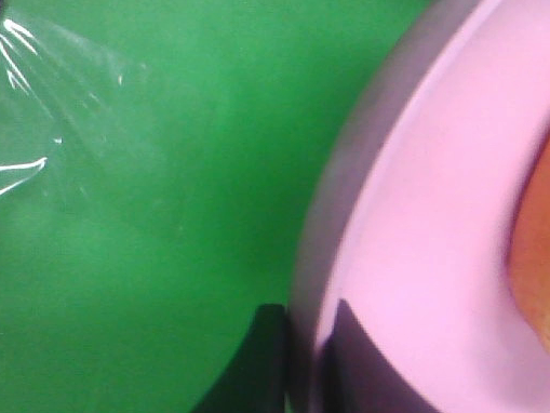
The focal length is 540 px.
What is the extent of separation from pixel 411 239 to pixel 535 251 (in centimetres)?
4.2

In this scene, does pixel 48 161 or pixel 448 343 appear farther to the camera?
pixel 48 161

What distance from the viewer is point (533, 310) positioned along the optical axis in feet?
0.493

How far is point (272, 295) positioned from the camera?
0.782 feet

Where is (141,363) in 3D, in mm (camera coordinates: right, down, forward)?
(-52, 61, 213)

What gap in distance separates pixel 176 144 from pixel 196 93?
0.020 meters

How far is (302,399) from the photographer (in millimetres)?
97

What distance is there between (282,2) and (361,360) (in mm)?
157

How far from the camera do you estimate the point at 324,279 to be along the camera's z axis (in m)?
0.094

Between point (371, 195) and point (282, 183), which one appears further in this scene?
point (282, 183)

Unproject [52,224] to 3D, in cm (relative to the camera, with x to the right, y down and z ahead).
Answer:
(-7.5, 0.6, 18.5)

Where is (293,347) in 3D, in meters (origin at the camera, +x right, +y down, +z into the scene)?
(0.004, 0.027, 0.103)

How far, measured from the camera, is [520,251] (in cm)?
15.2

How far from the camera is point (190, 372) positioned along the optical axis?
0.743ft

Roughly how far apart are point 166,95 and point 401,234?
0.349 feet

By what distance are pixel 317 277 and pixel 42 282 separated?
0.126 meters

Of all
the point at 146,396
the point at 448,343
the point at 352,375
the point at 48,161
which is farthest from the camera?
the point at 146,396

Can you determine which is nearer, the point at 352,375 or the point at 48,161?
the point at 352,375

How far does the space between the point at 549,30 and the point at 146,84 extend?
5.00 inches

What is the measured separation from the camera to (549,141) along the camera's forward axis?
0.146 m

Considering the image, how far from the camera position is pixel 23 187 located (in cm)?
17.8

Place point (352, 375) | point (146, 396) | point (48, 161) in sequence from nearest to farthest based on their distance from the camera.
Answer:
point (352, 375), point (48, 161), point (146, 396)

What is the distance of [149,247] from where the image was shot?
0.204 metres
